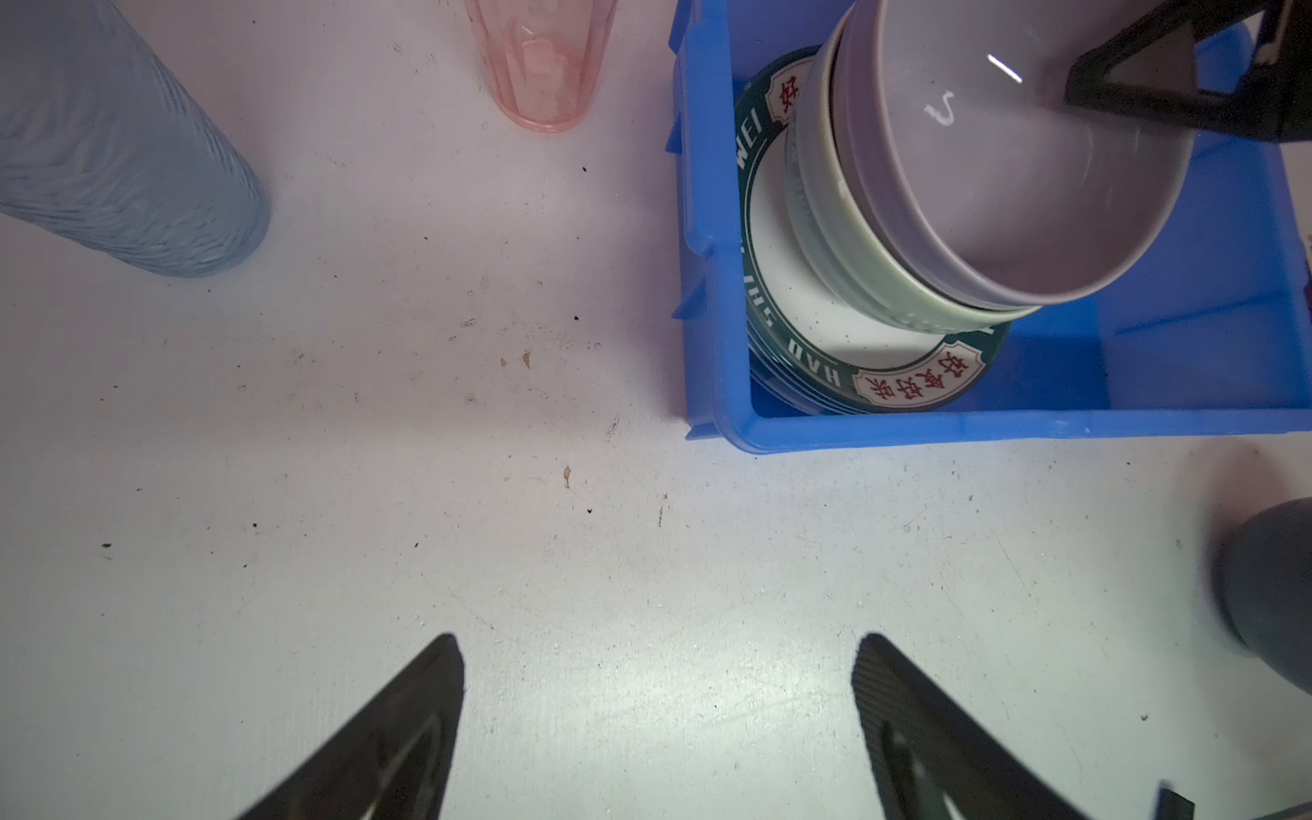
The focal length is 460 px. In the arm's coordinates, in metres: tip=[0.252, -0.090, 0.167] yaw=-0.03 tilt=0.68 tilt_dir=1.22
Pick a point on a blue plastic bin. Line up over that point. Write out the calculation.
Blue plastic bin: at (1182, 354)
Spot straight below the gripper: (581, 557)
Gap right in the image ~ 0.390 m
Gap up in the image ~ 0.113 m
Image right, in the arm's axes = (cos(yaw), sin(yaw)) = (cos(-0.03), sin(-0.03)) = (1.000, -0.030)
Image up, in the arm's axes = (-sin(yaw), cos(yaw)) = (0.030, 1.000)
Move = gap right * image right + gap up * image up = 0.390 * (1.000, -0.030) + 0.113 * (0.030, 1.000) = (0.393, 0.101) m
New position = tip + move = (0.252, -0.090) + (0.393, 0.101) = (0.645, 0.011) m
Distance to move = sqrt(0.393**2 + 0.101**2) = 0.406 m
Lined up already (within 0.02 m)? 0.406 >= 0.02, so no
